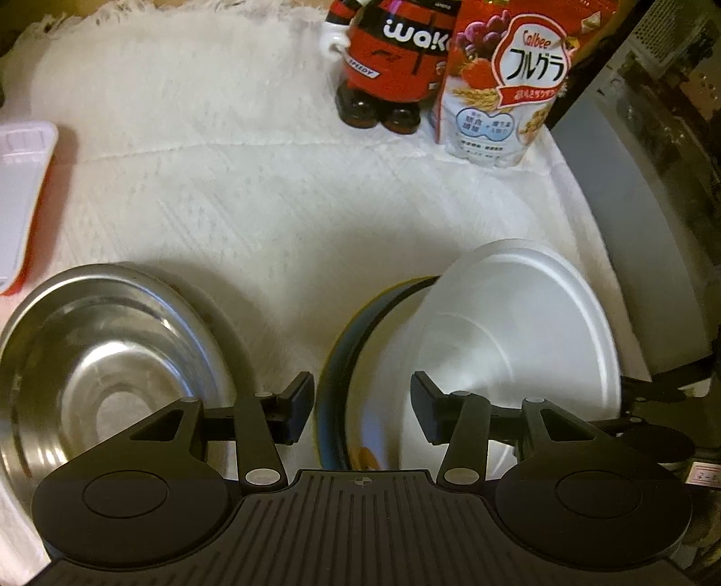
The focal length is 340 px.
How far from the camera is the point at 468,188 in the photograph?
312mm

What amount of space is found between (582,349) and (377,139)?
259 millimetres

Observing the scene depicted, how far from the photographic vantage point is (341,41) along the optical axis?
22.0 centimetres

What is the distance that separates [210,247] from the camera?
226mm

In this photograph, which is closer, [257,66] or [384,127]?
[257,66]

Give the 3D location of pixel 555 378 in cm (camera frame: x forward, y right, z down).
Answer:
(15.8, 10.3, 4.5)

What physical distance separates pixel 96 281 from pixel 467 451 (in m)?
0.185

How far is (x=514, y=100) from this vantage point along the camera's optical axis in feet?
0.821

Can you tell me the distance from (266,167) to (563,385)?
26.7 cm

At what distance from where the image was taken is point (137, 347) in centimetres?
17.4

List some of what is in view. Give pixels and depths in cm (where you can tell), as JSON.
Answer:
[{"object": "steel bowl", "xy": [104, 361], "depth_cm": 16.6}, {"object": "tilted plastic bowl", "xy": [509, 334], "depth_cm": 17.2}, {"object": "tablecloth", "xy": [253, 189], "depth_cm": 25.2}, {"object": "plate", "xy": [336, 356]}, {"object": "tray", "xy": [23, 199]}, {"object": "cereal bag", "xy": [500, 95], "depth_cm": 24.3}]

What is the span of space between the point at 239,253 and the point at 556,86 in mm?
349

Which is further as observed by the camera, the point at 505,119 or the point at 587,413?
the point at 505,119

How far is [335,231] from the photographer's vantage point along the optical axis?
25.7cm

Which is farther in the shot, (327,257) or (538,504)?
(327,257)

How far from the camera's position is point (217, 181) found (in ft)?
0.808

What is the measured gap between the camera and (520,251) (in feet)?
0.448

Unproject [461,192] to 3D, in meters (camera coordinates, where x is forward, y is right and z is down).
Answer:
(0.306, 0.094, -0.099)
